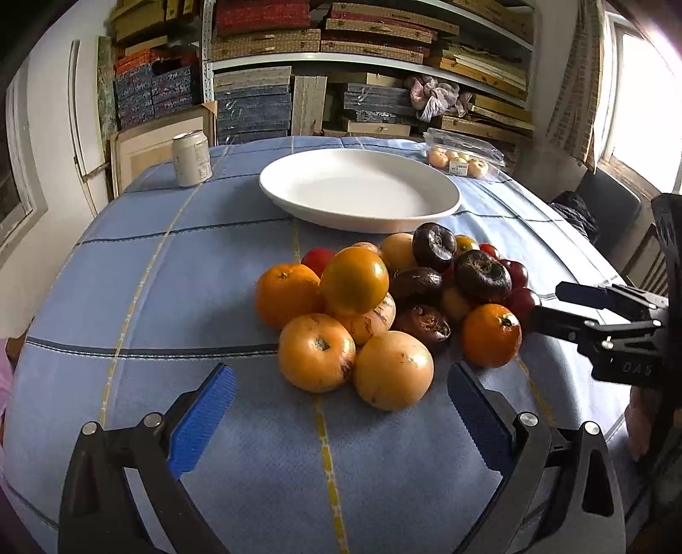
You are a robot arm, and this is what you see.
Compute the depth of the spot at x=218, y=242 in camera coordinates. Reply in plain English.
I'd say 25.0 centimeters.

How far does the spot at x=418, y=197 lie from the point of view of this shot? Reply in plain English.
Roughly 33.8 centimeters.

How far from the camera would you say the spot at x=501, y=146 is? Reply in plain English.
That's 123.7 centimeters.

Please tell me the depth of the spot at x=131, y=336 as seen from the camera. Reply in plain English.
Estimated at 15.9 centimeters.

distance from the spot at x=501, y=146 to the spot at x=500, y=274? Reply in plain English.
Roughly 164.1 centimeters in a straight line.

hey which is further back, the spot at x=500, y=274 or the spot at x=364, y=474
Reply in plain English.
The spot at x=500, y=274 is further away.

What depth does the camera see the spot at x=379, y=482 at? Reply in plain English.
Depth: 11.2 centimeters.

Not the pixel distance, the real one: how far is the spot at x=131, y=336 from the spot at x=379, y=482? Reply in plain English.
I get 20.8 centimeters.

